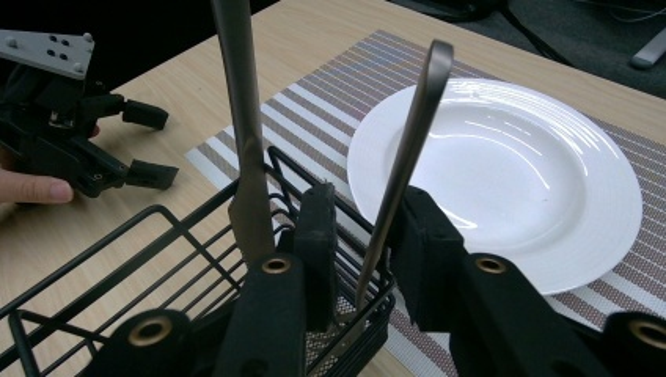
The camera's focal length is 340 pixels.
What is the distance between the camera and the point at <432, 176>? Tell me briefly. About 12 inches from the camera.
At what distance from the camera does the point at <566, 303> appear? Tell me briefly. Close to 9 inches.
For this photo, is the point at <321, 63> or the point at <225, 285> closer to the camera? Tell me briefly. Pretty sure it's the point at <225, 285>.
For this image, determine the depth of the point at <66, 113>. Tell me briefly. 10 inches or so.
